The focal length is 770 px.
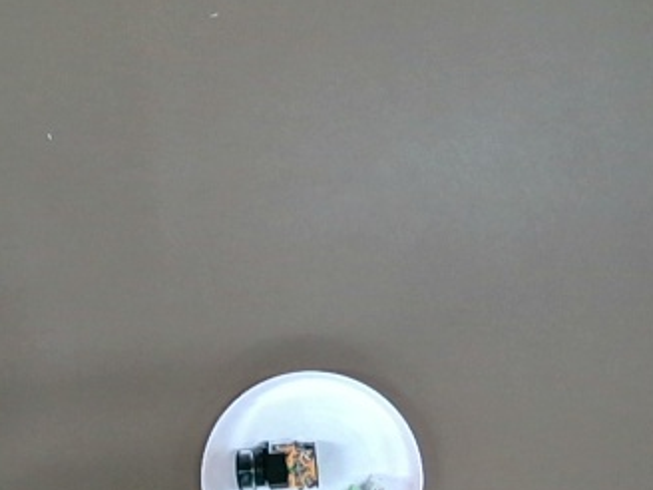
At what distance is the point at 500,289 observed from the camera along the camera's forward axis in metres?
0.64

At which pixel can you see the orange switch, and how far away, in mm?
(271, 469), 613 mm

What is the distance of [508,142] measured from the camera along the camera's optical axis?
25.11 inches

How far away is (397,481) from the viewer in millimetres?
630

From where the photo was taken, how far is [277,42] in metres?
0.64

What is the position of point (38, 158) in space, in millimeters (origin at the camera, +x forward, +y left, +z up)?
(642, 237, 70)

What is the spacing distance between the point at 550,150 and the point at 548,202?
42mm

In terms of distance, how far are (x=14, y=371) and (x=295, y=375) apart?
0.788ft

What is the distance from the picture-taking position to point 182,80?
641 millimetres

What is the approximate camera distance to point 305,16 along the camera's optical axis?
0.64m

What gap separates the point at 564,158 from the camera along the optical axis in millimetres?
638

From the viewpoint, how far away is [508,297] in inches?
25.10

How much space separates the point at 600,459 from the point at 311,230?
31.0 centimetres

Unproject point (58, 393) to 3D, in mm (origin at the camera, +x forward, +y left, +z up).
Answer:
(642, 228, -126)

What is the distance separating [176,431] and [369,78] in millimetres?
333
